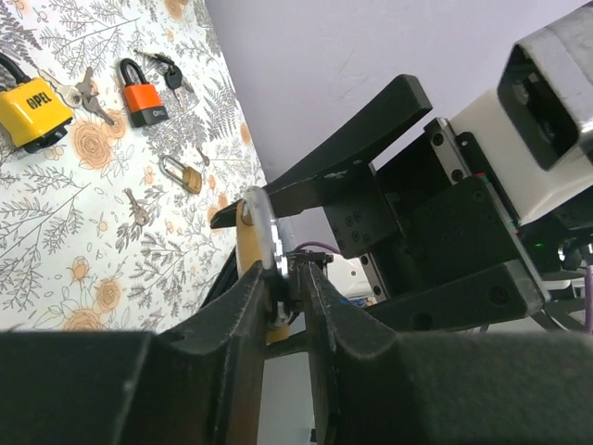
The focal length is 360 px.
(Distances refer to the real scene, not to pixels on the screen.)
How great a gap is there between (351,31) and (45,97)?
49.6cm

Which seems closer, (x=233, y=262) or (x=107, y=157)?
(x=107, y=157)

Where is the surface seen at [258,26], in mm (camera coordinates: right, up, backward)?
(-54, 346, -626)

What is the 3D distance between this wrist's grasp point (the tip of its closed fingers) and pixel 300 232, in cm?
71.9

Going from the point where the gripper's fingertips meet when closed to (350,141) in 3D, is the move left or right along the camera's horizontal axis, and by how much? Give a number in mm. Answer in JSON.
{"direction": "right", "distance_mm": 32}

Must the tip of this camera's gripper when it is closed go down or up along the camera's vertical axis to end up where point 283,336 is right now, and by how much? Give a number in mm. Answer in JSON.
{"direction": "down", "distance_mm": 33}

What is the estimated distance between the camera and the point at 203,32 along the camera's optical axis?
57.3 centimetres

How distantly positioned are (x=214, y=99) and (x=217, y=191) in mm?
152

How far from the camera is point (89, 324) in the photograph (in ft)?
1.027

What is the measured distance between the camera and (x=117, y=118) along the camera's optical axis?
0.375 meters

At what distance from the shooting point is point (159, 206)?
1.382 ft

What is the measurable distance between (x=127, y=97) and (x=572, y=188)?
1.288 ft

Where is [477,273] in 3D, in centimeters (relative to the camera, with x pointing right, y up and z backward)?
(7.6, -1.9, -14.6)

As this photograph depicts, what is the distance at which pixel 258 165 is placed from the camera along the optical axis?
722 mm

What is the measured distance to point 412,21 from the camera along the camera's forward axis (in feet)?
1.900

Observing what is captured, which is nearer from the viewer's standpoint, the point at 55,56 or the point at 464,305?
the point at 464,305

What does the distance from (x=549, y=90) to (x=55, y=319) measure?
34.0cm

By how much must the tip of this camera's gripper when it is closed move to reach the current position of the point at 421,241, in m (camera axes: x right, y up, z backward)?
(0.067, 0.010, -0.032)

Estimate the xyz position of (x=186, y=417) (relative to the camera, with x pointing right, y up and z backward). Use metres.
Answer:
(-0.015, -0.028, -0.054)

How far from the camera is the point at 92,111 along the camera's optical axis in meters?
0.344

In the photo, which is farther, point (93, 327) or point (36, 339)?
point (93, 327)

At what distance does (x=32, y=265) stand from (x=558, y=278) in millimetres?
384

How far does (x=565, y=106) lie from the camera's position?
0.117 meters

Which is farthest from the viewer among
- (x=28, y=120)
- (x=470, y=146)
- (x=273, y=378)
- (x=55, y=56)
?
(x=273, y=378)

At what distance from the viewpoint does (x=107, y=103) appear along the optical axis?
1.194 feet

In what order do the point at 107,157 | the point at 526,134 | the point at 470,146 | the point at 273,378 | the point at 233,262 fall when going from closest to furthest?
1. the point at 526,134
2. the point at 470,146
3. the point at 107,157
4. the point at 233,262
5. the point at 273,378

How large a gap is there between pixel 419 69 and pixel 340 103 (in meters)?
0.145
